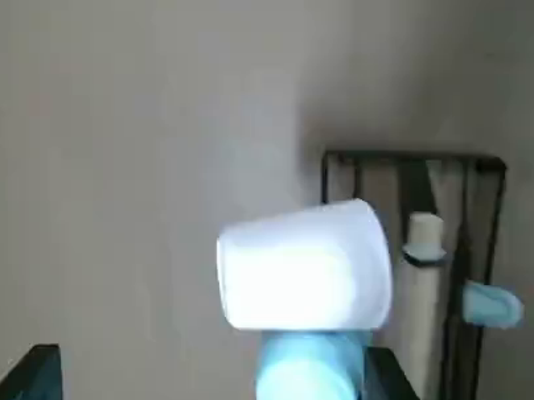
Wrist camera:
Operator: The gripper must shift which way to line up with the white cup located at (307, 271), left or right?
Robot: Right.
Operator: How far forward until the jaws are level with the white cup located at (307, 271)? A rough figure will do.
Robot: 4 in.
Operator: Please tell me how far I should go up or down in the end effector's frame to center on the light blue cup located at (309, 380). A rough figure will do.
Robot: 3 in down.
